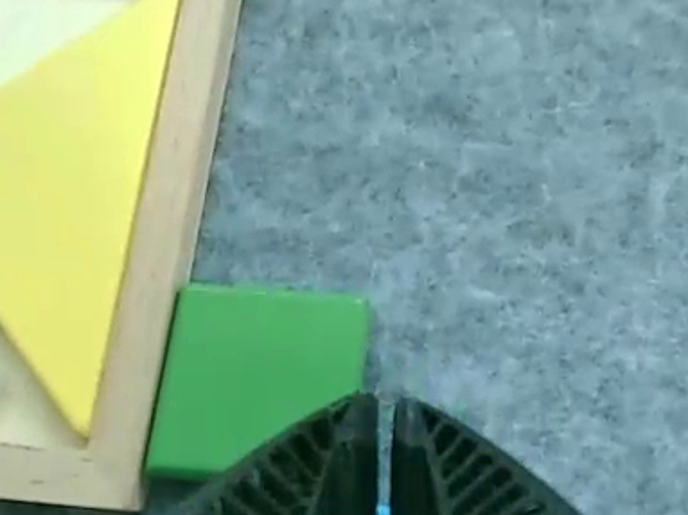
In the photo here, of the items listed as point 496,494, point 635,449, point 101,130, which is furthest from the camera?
point 101,130

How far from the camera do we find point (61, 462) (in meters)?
0.15

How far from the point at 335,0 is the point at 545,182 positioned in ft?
0.20

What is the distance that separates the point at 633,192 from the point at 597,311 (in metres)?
0.03

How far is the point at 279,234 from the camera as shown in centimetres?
16.5

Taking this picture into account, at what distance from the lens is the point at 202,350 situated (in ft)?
0.49

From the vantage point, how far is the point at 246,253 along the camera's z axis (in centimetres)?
16.5

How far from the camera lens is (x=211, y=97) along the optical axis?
17.0 cm

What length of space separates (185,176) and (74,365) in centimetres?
4.1

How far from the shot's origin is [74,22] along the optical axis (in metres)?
0.18

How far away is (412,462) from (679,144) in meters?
0.09

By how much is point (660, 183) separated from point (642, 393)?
0.142ft

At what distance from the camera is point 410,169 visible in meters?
0.17

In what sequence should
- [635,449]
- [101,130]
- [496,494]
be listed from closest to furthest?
[496,494] → [635,449] → [101,130]

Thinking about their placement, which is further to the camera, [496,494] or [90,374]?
[90,374]

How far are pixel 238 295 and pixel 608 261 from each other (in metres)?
0.07

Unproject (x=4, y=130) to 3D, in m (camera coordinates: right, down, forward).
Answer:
(-0.066, -0.025, 0.167)

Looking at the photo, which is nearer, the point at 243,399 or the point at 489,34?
the point at 243,399

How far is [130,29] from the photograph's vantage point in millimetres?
172

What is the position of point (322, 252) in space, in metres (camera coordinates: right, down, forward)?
(-0.004, -0.001, 0.163)

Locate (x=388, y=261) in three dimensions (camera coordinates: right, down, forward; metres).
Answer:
(0.009, 0.001, 0.161)

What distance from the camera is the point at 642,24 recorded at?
17.1 cm
